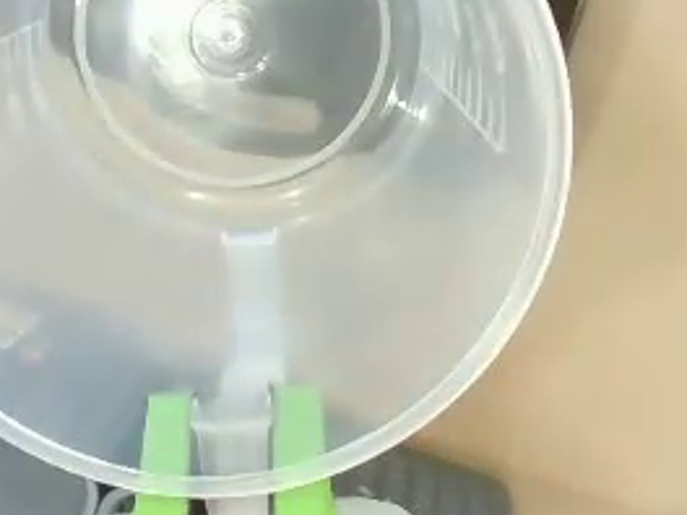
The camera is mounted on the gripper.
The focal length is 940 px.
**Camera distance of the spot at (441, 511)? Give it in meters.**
Maybe 0.499 meters.

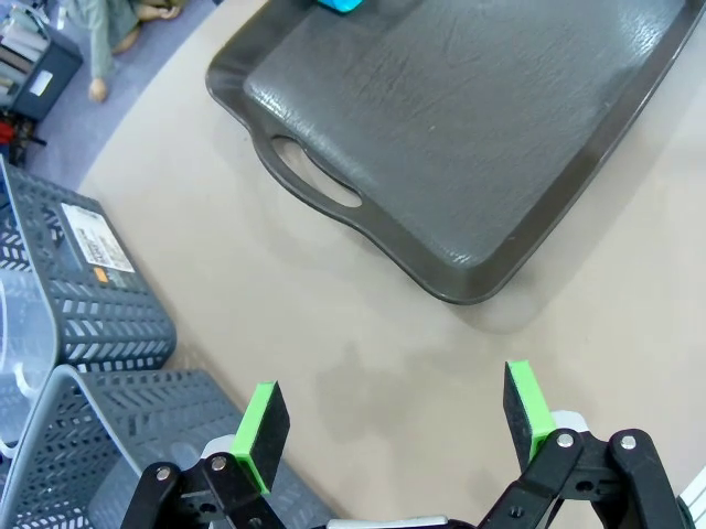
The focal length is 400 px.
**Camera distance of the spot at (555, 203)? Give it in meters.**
Maybe 0.218 meters.

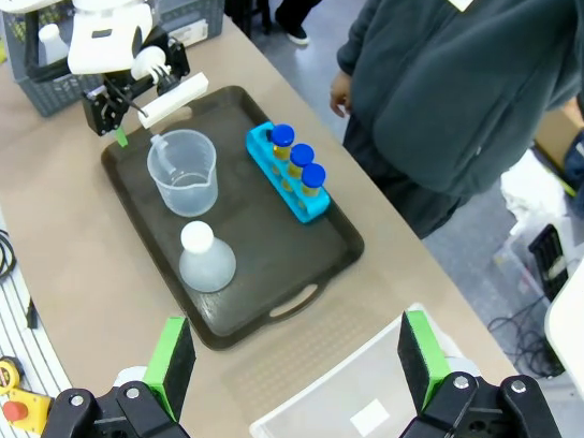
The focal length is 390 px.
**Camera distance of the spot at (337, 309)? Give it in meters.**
Maybe 0.579 meters.

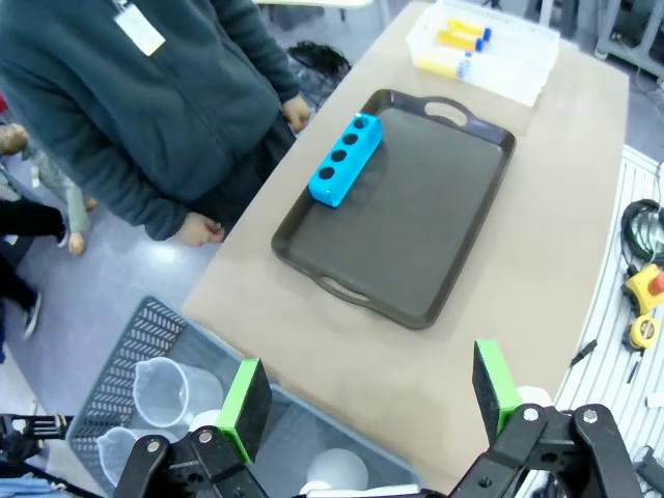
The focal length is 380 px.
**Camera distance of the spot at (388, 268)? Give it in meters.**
Maybe 0.574 meters.

